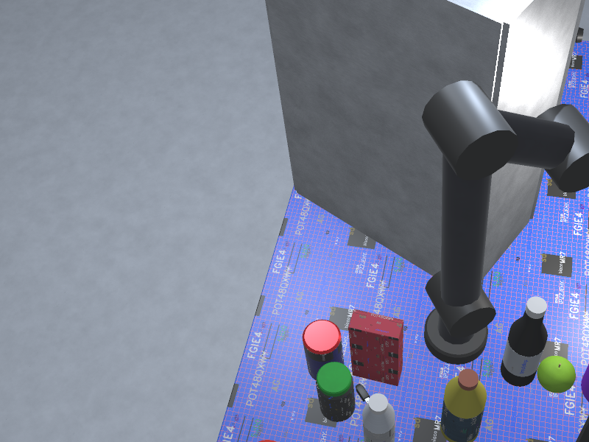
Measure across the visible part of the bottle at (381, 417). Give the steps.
Real span ≈ 5.0 cm
Edges: (362, 417), (394, 417)
Span in the image = 394 - 362 = 32 px
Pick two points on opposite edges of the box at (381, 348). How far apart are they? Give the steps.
Real span ≈ 8.8 cm
Edges: (349, 341), (402, 353)
Span in the image = √((402 - 349)² + (353 - 341)²) = 54 px
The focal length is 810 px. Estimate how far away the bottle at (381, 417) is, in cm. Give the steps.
Distance = focal length × real span / span in the image = 810 × 5.0 / 32 = 126.6 cm
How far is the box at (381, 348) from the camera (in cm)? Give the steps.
Distance = focal length × real span / span in the image = 810 × 8.8 / 54 = 132.0 cm
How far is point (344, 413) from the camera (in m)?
1.37
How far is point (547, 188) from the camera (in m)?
1.65
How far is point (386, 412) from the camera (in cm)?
125.6
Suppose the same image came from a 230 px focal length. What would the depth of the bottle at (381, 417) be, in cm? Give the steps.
Distance = focal length × real span / span in the image = 230 × 5.0 / 32 = 35.9 cm
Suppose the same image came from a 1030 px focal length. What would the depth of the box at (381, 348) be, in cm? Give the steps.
Distance = focal length × real span / span in the image = 1030 × 8.8 / 54 = 167.9 cm
